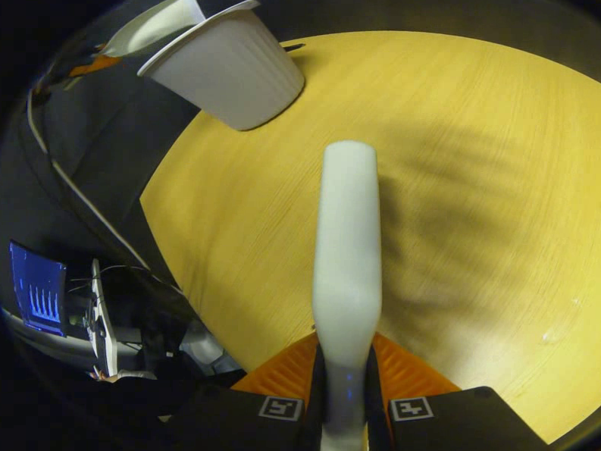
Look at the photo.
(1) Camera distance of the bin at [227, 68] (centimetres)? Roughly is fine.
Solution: Roughly 26 cm from the viewpoint.
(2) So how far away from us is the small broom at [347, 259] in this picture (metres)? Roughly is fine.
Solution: It's 0.11 m away.
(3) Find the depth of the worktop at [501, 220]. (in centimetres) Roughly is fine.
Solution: It's roughly 16 cm from the lens.
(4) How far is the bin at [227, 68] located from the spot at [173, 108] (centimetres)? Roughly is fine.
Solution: I get 59 cm.
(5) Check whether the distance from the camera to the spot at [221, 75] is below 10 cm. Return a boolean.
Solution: false
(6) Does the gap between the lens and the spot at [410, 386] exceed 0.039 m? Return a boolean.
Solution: true
